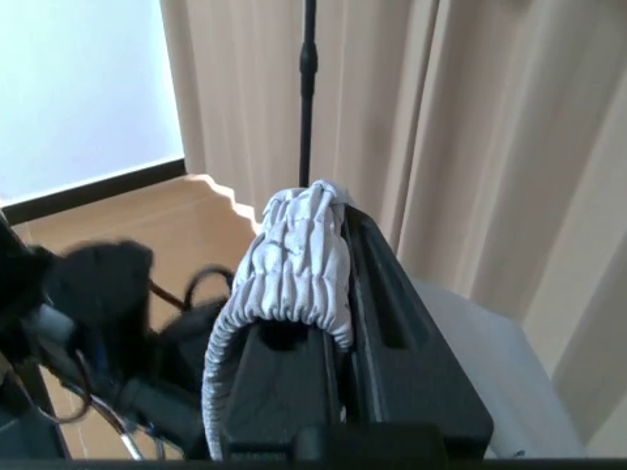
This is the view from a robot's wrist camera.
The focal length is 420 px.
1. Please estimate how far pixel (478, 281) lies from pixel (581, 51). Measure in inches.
About 17.6 in.
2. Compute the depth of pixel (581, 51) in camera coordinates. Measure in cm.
About 57.1 cm.
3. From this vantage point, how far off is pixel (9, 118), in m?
About 1.702 m.
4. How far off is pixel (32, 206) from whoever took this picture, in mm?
About 1823 mm.
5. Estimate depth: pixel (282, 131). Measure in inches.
About 41.0 in.
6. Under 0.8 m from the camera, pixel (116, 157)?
No.
